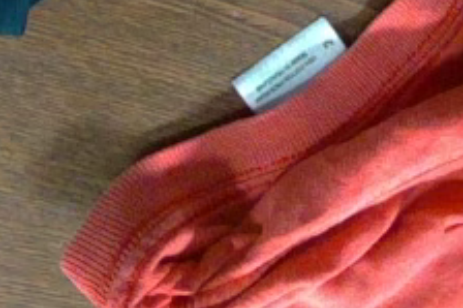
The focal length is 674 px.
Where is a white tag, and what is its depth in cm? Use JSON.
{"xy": [290, 63], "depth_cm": 19.7}
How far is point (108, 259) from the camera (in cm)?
18.8
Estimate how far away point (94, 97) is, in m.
0.189
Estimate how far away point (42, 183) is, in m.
0.193
